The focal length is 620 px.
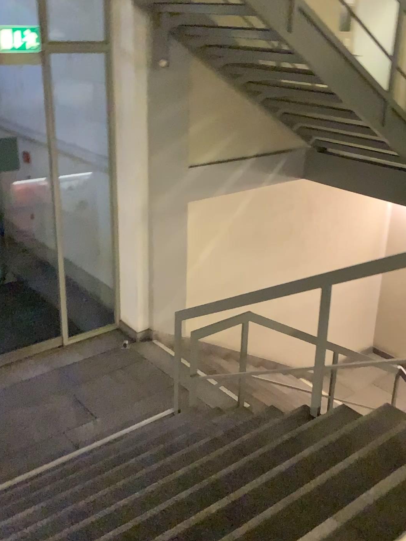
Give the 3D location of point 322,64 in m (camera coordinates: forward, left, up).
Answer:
(4.91, -0.97, 1.67)

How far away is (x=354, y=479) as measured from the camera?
8.28 feet

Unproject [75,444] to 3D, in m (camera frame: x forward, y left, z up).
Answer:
(4.91, 1.00, -1.36)

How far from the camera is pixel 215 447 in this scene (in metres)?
3.70

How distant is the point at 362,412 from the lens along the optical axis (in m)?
3.46

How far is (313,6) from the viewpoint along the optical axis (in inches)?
181

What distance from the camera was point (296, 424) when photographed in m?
3.64

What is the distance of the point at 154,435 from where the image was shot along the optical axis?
448 centimetres

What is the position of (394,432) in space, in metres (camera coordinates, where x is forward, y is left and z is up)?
(2.92, -0.91, -0.77)

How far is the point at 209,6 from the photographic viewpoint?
4309 millimetres

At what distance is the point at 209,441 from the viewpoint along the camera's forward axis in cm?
387

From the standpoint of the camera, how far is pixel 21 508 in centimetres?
360
